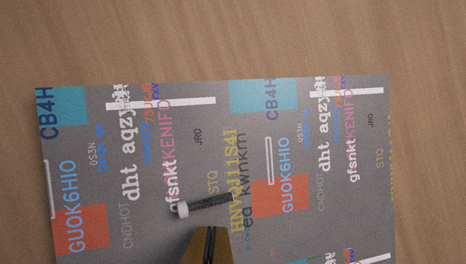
In the gripper's frame, the book sits relative to its pointing line, up or down, at four centimetres up.
Counting only the direction the gripper points, the point at (286, 175) is ahead of the jaw tips by two centimetres.
Depth-wise, along the approach, the point at (375, 157) lies in front of the fingers by four centimetres.
The lateral shift required before the jaws line up with the point at (235, 153) is one centimetre right.
Pointing the fingers straight at the point at (286, 175) calls for a shift of four centimetres right and two centimetres up.
To face the point at (375, 157) head-on, the hand should translate nine centimetres right and two centimetres up.
In the tool frame, the up-or-down offset from the tool line to the point at (235, 153) is three centimetres up.
